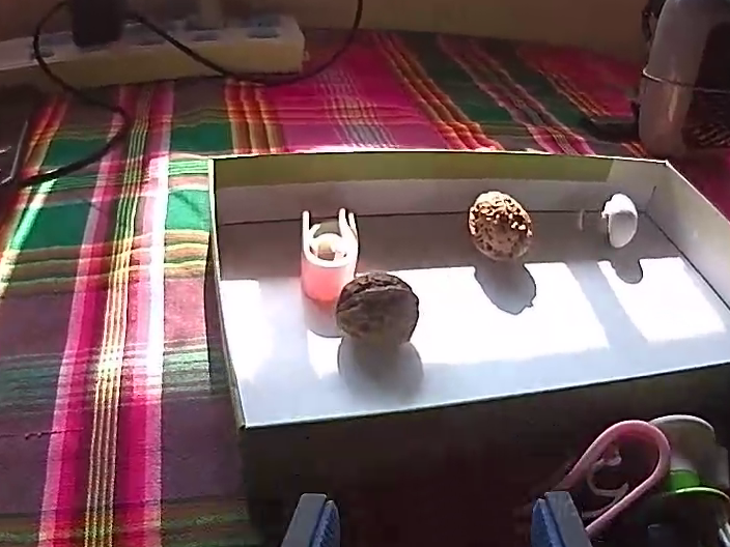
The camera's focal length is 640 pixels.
If motion from the power strip's position to the dark walnut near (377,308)'s position continued one more equal step, would it end up to the left or right of the dark walnut?
Options: left | right
right
If the dark walnut were moved to exactly where the power strip is, would it look smaller in the photo?
Options: no | yes
yes
If a cloth is pulled across the picture starting from the right edge, which gets covered first: the power strip or the dark walnut?
Options: the dark walnut | the power strip
the dark walnut
Suppose a sound pulse were emitted from the camera. Which would it hit later, the power strip or the pink-white clip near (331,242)?
Options: the power strip | the pink-white clip
the power strip
